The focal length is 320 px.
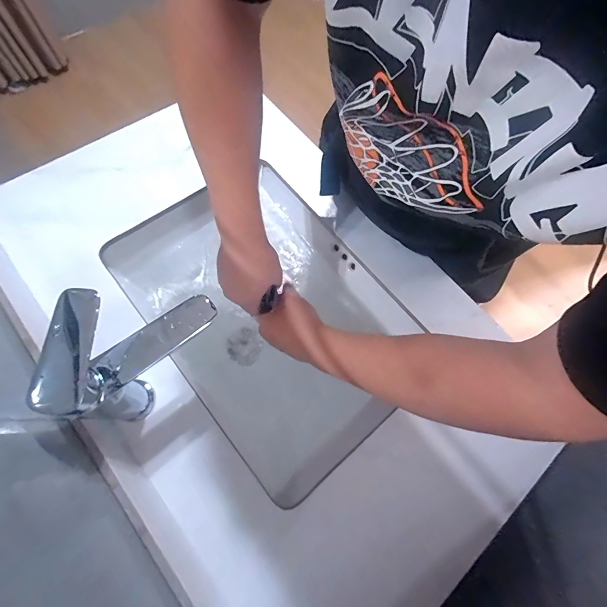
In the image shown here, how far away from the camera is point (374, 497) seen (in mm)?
415

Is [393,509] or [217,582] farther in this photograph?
[393,509]

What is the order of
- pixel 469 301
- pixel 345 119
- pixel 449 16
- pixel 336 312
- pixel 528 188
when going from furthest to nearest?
pixel 336 312 > pixel 469 301 > pixel 345 119 > pixel 528 188 > pixel 449 16

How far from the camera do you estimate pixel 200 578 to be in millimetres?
354

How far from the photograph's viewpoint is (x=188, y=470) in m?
0.385

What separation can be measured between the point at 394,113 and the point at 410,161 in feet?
0.149

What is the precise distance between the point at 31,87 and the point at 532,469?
2.319 metres

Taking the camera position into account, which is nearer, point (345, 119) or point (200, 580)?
point (345, 119)

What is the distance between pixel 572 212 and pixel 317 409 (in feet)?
1.326

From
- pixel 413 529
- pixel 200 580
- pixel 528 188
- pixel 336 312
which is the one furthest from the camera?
pixel 336 312

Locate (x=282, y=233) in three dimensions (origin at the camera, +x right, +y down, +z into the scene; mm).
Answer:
(-38, -126, 585)

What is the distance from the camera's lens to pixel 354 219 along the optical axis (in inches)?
20.70

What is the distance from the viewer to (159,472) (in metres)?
0.379

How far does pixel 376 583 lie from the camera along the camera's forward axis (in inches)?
14.56

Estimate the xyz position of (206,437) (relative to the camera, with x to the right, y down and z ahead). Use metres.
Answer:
(-0.118, 0.163, 0.396)

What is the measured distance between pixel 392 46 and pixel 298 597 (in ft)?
1.731

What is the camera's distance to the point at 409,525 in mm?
396

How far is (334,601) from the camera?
0.361 metres

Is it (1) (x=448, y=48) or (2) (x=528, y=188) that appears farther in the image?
(2) (x=528, y=188)

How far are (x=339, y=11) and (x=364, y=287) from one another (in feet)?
1.183

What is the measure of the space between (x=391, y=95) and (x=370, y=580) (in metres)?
0.492

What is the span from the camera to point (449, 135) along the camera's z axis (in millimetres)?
246

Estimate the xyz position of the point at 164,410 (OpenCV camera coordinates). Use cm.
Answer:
(-17.1, 13.1, 40.0)
